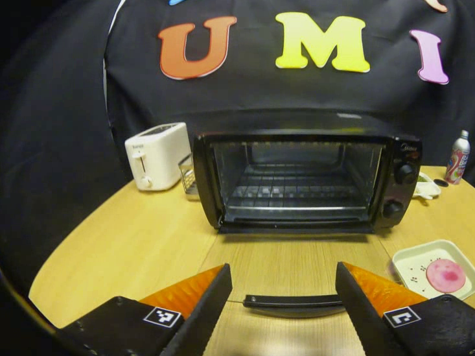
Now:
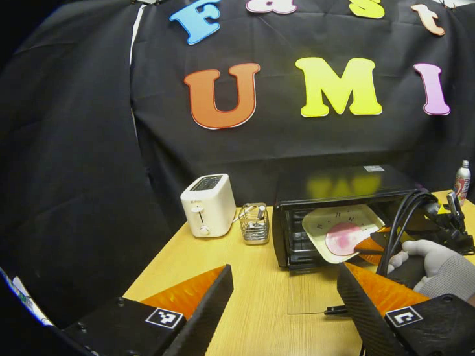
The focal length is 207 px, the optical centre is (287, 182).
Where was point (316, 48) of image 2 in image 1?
[301, 5]
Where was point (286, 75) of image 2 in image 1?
[264, 27]
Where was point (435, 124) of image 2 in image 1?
[430, 93]
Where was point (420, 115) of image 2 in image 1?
[413, 79]
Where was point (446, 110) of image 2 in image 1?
[444, 79]
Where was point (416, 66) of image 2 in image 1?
[412, 32]
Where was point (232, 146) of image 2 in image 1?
[198, 96]
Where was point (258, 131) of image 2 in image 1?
[228, 82]
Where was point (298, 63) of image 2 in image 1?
[278, 17]
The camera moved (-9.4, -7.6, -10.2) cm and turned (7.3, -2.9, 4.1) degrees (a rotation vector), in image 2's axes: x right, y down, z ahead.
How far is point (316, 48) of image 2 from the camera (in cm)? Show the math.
Match in image 1: (301, 5)
Lens distortion: too large to triangulate
Depth by eye ≈ 69.7 cm
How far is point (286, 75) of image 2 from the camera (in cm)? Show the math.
Match in image 1: (264, 27)
Lens distortion: too large to triangulate
Depth by eye ≈ 73.5 cm
